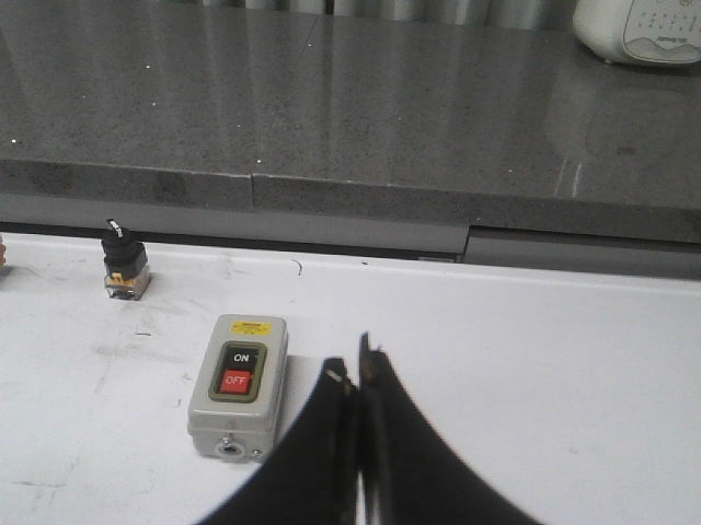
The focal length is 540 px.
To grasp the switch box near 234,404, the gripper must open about 6 centimeters.
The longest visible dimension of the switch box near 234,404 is 11 centimeters.
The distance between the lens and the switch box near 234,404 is 36 centimeters.
